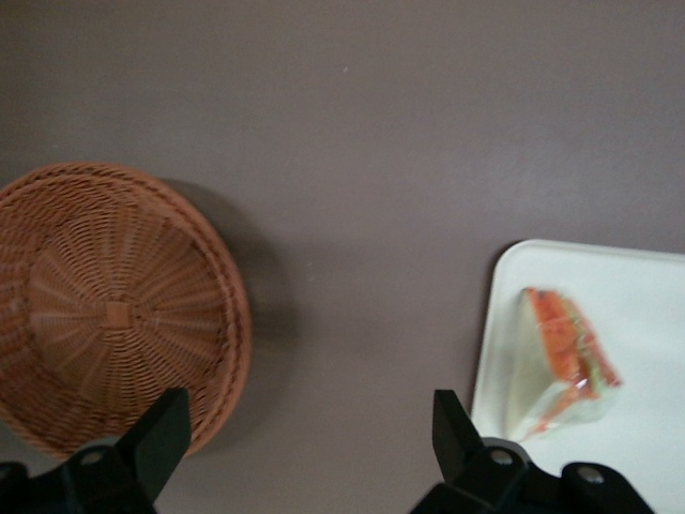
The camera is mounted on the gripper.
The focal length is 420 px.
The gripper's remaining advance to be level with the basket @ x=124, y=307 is two hundred forty-six millimetres.
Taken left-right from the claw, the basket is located two hundred six millimetres to the left.
